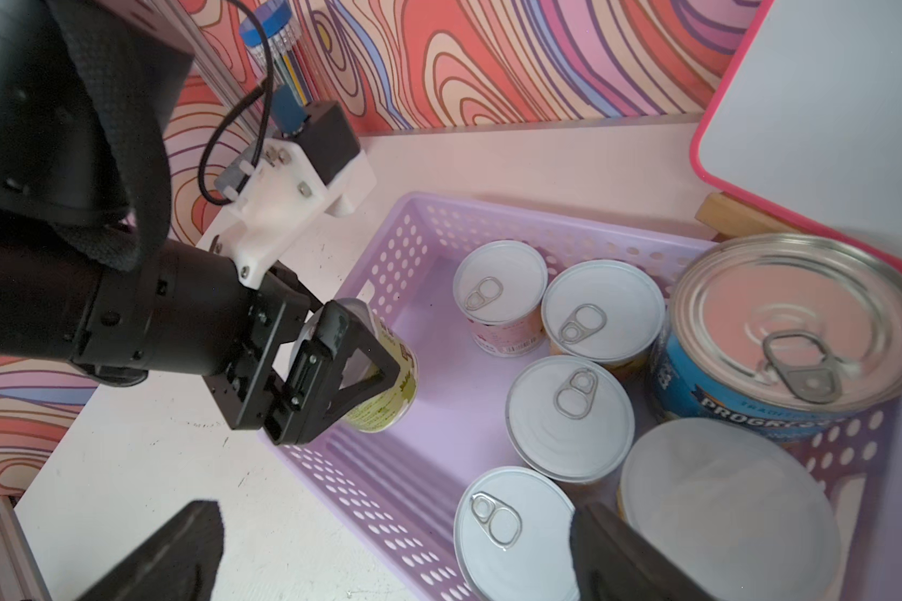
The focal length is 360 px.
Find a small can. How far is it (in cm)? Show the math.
Position in the image: (604, 309)
Endpoints: (585, 357), (622, 262)
Span in pixels = sqrt((622 - 585)**2 + (357 - 262)**2) = 102 px
Real span ~ 7.4 cm
Depth = focal length * real span / span in pixels = 360 * 7.4 / 102 = 26.1 cm
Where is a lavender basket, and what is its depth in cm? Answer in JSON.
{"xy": [392, 480], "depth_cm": 32.4}
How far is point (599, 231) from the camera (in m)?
0.265
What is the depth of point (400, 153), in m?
0.549
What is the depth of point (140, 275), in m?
0.145
